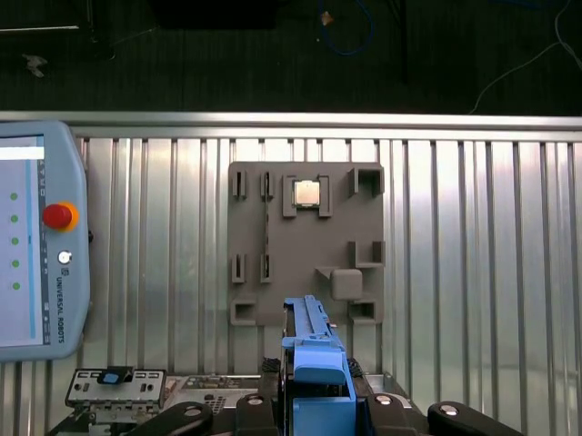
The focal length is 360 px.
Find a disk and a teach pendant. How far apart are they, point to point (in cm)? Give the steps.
Disk: pixel (314, 359), depth ≈ 12.0 cm
Teach pendant: pixel (36, 246), depth ≈ 43.8 cm
Gap across the image ≈ 32.1 cm
Depth gap = 43.8 − 12.0 = 31.8 cm
Straight-line distance = √(gap across the image² + depth gap²) = √(32.1² + 31.8²) = 45.2 cm
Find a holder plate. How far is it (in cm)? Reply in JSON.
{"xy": [305, 246], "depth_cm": 47.7}
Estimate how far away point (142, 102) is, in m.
1.324
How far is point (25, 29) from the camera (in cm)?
114.8
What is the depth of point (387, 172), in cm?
49.6
